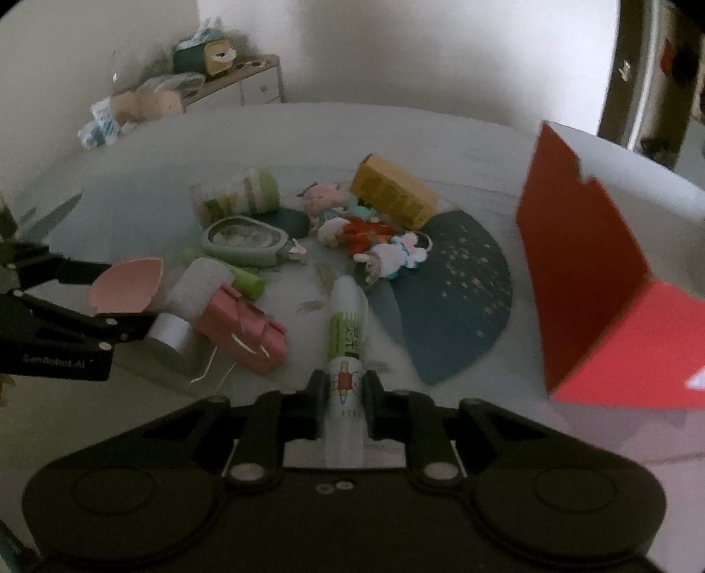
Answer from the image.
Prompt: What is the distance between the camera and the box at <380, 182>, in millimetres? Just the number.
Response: 243

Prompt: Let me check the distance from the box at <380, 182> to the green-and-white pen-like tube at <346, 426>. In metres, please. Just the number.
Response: 0.186

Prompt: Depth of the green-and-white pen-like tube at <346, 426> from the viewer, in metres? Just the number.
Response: 0.130

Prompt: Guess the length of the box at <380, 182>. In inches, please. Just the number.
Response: 2.7

